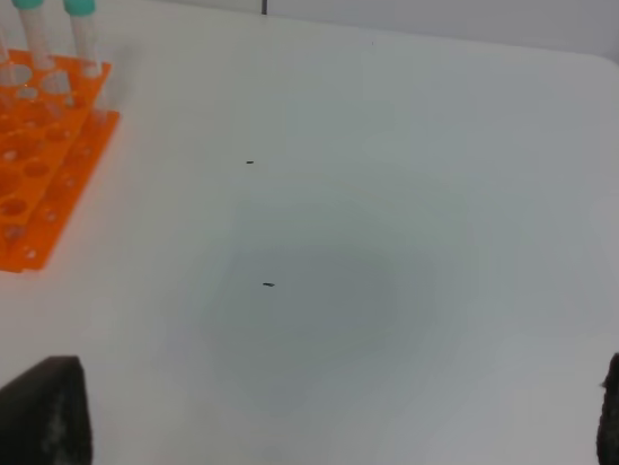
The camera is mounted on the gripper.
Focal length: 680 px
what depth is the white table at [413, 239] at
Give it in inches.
20.2 in
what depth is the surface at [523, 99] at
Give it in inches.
25.3 in
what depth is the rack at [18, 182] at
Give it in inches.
17.7 in
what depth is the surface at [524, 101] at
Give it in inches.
25.3 in
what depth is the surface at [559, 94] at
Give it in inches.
25.7 in
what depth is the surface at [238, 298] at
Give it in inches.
18.3 in
